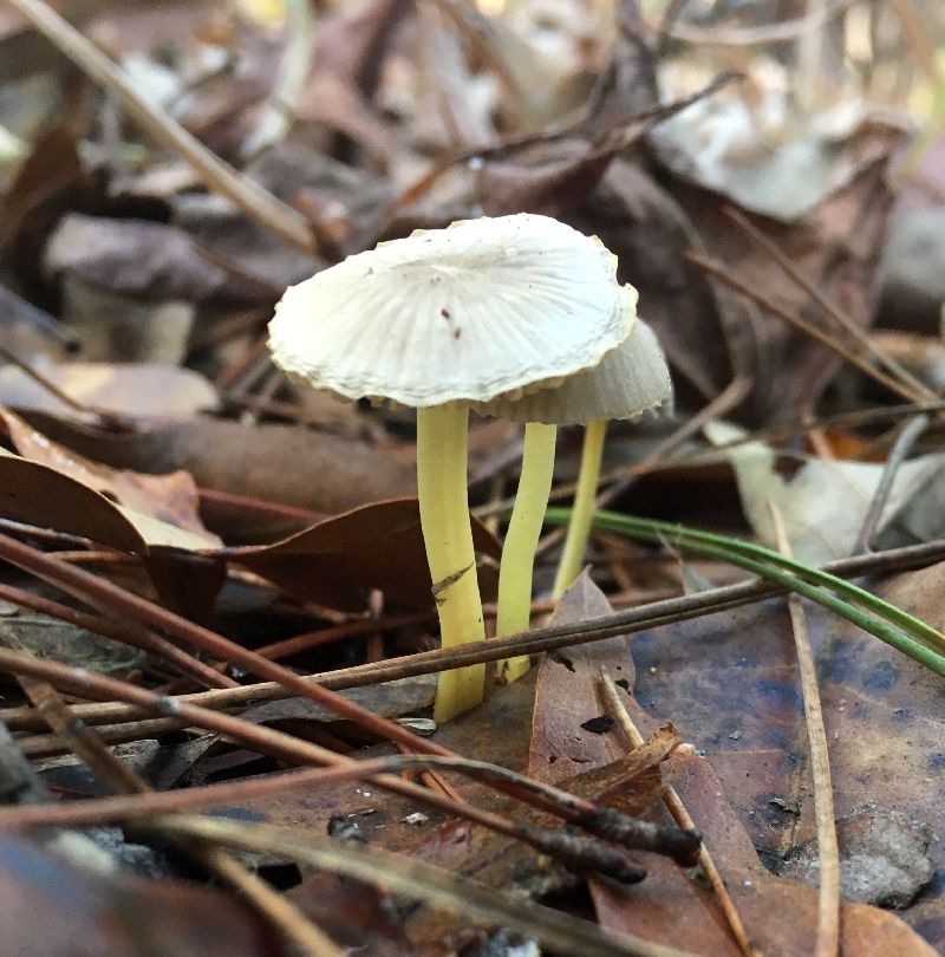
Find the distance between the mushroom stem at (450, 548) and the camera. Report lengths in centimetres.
Approx. 12.6 cm
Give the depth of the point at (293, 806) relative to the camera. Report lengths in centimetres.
Approx. 11.3 cm
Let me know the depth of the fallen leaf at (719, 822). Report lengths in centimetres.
Approx. 11.4 cm
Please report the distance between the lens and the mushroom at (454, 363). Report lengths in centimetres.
Approx. 10.7 cm
